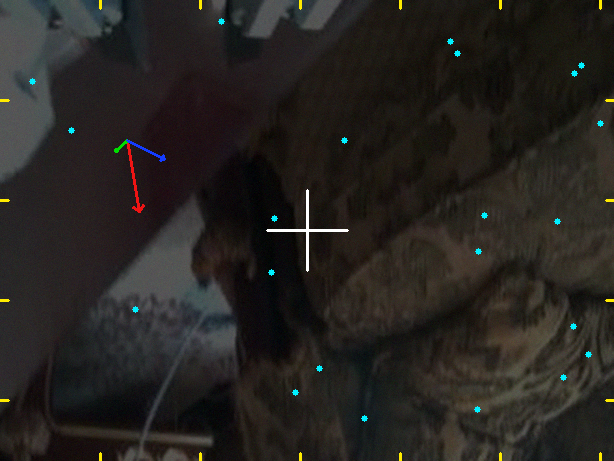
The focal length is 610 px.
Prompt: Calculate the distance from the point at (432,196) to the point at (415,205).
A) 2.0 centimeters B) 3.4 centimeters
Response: A

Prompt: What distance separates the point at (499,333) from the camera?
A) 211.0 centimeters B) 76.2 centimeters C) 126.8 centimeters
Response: B

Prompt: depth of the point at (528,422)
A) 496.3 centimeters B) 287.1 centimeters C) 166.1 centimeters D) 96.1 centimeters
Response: D

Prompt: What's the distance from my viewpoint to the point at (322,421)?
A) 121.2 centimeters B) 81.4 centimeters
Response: B

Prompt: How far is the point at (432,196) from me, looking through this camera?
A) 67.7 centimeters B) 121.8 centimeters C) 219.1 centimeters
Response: A

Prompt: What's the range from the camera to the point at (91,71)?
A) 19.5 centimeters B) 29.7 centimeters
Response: B

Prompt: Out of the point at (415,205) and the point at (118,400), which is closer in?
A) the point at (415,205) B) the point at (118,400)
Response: A

